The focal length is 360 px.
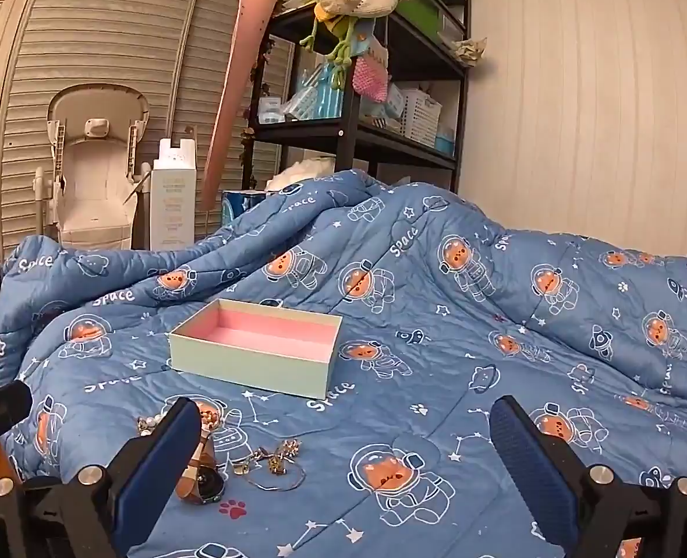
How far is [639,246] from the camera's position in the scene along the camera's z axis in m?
1.046

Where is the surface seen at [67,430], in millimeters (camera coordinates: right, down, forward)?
(-268, 143, 246)

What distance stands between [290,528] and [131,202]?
4.873 feet

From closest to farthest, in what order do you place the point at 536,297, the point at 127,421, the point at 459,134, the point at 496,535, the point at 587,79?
the point at 496,535 < the point at 127,421 < the point at 536,297 < the point at 587,79 < the point at 459,134

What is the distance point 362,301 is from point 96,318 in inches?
17.64

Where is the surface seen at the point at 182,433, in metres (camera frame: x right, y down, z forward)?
(-0.047, 0.044, 0.089)

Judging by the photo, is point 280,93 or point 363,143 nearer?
point 363,143

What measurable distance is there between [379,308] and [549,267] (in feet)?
1.129

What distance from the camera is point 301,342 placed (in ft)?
1.742

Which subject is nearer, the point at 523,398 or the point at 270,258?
the point at 523,398

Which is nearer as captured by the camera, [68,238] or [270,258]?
[270,258]

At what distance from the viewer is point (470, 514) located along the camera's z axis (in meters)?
0.237

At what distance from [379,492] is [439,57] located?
1.501 meters

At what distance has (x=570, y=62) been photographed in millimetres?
1088

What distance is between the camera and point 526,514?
22.9cm

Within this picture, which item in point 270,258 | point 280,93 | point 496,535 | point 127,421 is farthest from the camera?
point 280,93

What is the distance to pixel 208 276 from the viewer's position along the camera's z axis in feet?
1.988

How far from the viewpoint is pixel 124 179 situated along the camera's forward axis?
4.369 feet

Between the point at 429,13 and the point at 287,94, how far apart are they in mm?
1166

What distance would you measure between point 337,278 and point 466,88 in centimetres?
131.6

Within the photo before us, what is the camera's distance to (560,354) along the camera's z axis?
54.4 centimetres

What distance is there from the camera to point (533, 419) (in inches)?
14.54

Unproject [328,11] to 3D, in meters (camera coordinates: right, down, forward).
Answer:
(-0.042, -0.742, 0.791)
